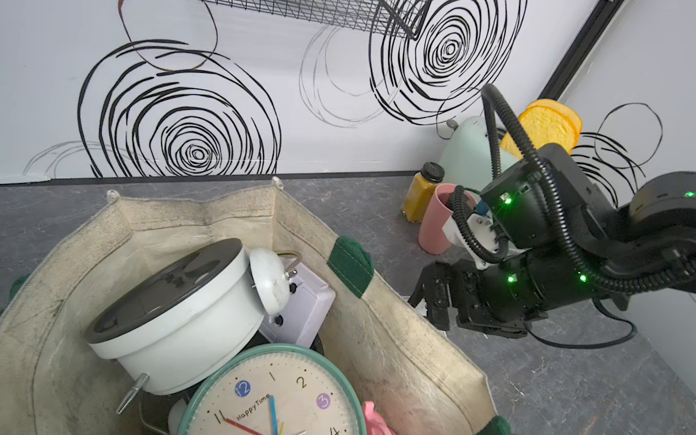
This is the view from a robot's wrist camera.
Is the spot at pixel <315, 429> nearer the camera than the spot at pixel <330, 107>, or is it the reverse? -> The spot at pixel <315, 429>
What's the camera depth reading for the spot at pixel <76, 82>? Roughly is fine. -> 0.51 m
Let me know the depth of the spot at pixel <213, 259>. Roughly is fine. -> 0.25 m
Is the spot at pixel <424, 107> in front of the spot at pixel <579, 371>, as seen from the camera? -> No
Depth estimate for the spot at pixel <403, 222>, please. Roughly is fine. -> 0.68 m
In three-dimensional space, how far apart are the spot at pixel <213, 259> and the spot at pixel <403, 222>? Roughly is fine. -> 0.48 m
